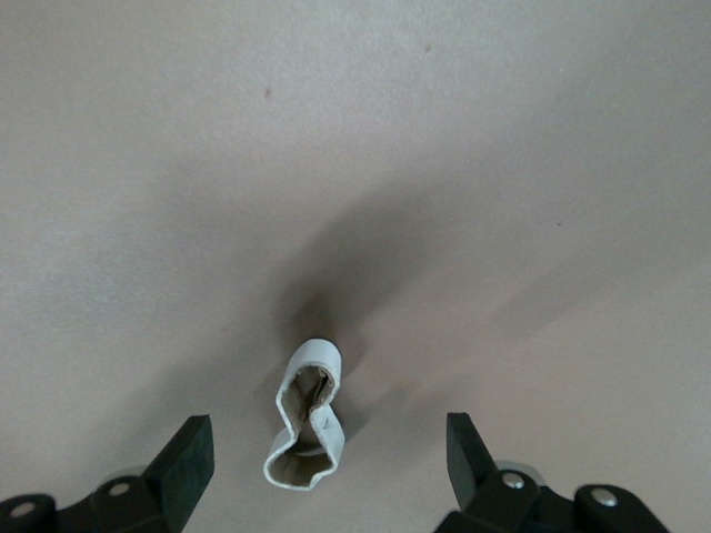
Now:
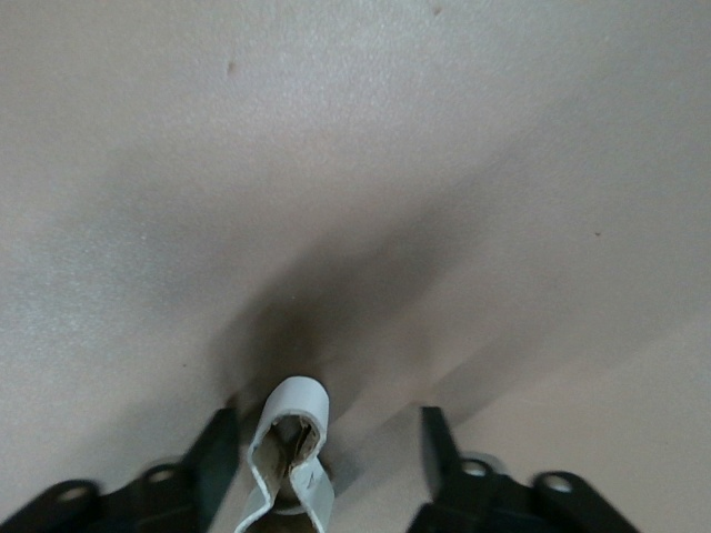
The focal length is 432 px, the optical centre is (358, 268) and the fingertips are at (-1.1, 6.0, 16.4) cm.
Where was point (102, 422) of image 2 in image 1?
[155, 376]
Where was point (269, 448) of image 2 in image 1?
[292, 396]
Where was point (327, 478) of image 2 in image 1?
[339, 425]
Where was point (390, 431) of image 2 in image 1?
[392, 385]
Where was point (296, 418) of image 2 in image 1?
[315, 369]
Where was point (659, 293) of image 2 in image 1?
[612, 271]
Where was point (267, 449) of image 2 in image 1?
[291, 397]
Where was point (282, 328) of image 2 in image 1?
[304, 298]
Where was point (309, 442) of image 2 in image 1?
[326, 390]
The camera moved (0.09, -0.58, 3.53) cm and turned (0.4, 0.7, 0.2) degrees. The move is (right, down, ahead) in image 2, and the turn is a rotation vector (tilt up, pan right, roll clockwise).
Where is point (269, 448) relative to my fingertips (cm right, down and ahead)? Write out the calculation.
In image 1: (292, 396)
Lens distortion: small
With the camera's turn undone = (292, 396) rotated by (-0.4, -0.7, -0.2) degrees = (287, 400)
Parallax in y = 400 - 448 = -48 px
Pixels from centre = 400 - 268 = 132 px
Depth = (focal length * move down - pixels from centre * move ahead) / parallax = (432 * (-0.58) - 132 * 3.53) / (-48) = (-250.56 - 465.96) / (-48) = -716.52 / (-48) = 14.9 cm
Right of the camera = (x - centre x) * depth / focal length = (269 - 358) * 14.9 / 432 = -3.1 cm
Down from the camera = (y - centre y) * depth / focal length = (448 - 268) * 14.9 / 432 = 6.2 cm
Offset = (right, down, depth) - fingertips = (-3.1, 6.2, 14.9) - (-1.1, 6.0, 16.4) = (-2.0, 0.2, -1.5) cm
Between the fingers? maybe
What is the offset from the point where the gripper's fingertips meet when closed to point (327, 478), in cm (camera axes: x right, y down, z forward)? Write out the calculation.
In image 1: (339, 425)
Lens distortion: small
With the camera's turn undone = (339, 425) rotated by (-0.4, -0.7, -0.2) degrees = (334, 429)
Parallax in y = 429 - 478 = -49 px
Pixels from centre = 429 - 268 = 161 px
Depth = (focal length * move down - pixels from centre * move ahead) / parallax = (432 * (-0.58) - 161 * 3.53) / (-49) = (-250.56 - 568.33) / (-49) = -818.89 / (-49) = 16.7 cm
Right of the camera = (x - centre x) * depth / focal length = (327 - 358) * 16.7 / 432 = -1.2 cm
Down from the camera = (y - centre y) * depth / focal length = (478 - 268) * 16.7 / 432 = 8.1 cm
Offset = (right, down, depth) - fingertips = (-1.2, 8.1, 16.7) - (-1.1, 6.0, 16.4) = (-0.1, 2.1, 0.3) cm
Between the fingers? no
